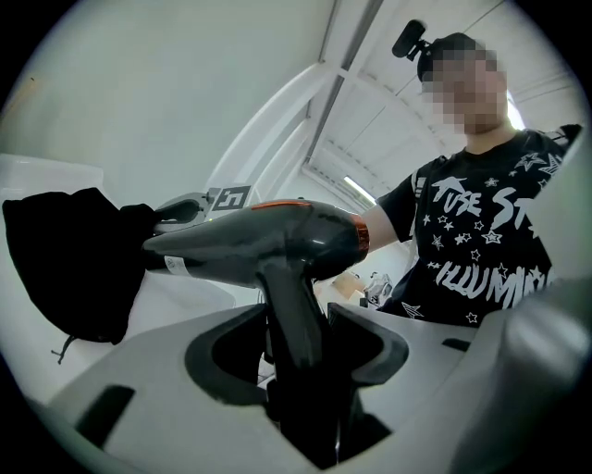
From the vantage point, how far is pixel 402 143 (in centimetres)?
154.5

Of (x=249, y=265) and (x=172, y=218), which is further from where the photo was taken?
(x=172, y=218)

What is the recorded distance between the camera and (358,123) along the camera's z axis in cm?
173.0

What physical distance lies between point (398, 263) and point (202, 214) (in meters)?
4.808

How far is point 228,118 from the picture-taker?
2.182 ft

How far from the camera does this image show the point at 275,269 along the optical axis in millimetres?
100

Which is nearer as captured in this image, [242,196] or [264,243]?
[264,243]

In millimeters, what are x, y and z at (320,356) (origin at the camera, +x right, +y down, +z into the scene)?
(16, 78, 72)

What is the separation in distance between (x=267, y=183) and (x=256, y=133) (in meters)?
1.148

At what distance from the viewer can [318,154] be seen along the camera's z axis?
3.091 meters

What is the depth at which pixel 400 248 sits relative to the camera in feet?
12.379

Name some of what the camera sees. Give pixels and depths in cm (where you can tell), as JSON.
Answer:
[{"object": "handle", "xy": [294, 334], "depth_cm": 8.0}, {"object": "bag", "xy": [69, 263]}]

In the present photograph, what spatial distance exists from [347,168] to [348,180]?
1.137ft

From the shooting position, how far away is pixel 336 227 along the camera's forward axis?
104mm

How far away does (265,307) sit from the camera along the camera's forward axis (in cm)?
9.5

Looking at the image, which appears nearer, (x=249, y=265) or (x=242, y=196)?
(x=249, y=265)

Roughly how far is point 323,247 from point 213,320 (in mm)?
86

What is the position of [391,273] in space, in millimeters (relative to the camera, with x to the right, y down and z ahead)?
(2790, 1107, 3542)
